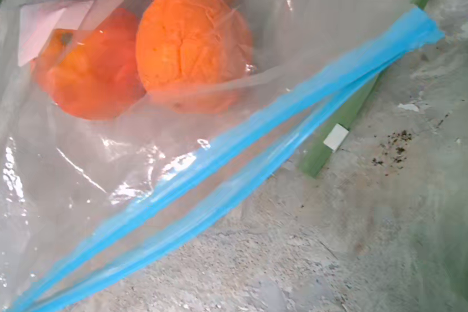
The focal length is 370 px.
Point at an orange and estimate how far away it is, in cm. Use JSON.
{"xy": [194, 38], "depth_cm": 20.4}
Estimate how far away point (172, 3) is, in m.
0.22
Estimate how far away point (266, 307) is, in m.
0.21
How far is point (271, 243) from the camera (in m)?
0.22
